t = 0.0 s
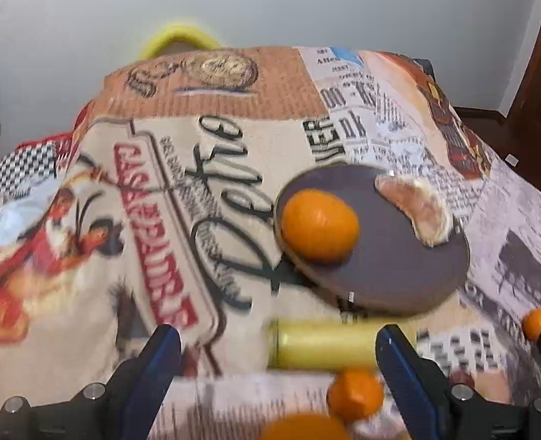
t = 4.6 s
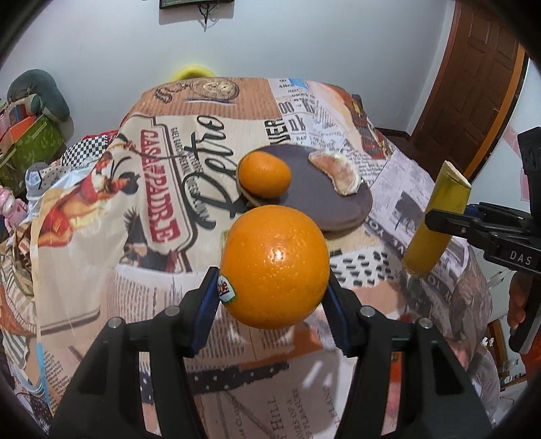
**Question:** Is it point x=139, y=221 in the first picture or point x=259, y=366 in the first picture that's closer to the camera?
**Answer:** point x=259, y=366 in the first picture

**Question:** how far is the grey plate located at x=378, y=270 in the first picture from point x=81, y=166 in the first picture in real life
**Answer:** 12.5 in

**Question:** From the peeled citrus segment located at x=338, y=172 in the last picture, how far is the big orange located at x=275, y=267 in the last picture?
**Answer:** 10.4 in

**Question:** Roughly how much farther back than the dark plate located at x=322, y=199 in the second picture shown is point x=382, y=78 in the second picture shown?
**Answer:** 38.0 in

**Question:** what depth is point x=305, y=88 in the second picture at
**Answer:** 19.3 in

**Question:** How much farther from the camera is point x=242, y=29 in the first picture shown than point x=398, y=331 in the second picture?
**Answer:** 40.3 in

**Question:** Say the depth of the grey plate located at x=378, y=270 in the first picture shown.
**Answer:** 10.0 in

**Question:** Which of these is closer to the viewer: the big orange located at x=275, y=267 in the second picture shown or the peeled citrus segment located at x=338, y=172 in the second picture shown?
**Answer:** the big orange

